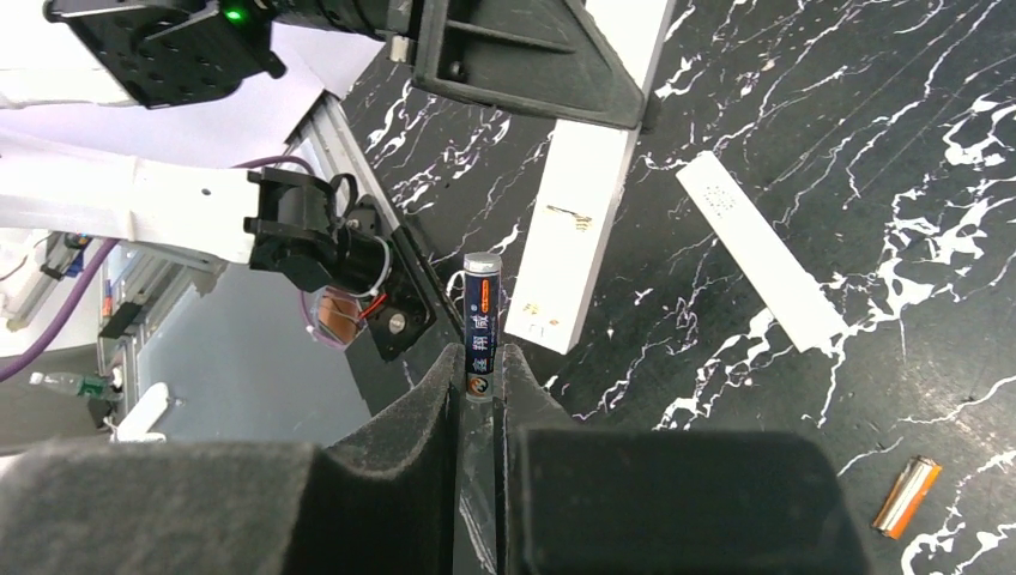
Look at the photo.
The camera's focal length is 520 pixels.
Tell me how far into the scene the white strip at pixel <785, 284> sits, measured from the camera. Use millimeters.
317mm.
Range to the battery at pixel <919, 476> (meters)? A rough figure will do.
0.25m.
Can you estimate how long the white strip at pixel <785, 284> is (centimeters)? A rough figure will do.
15cm.
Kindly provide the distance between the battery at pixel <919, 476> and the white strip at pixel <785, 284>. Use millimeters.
119mm.
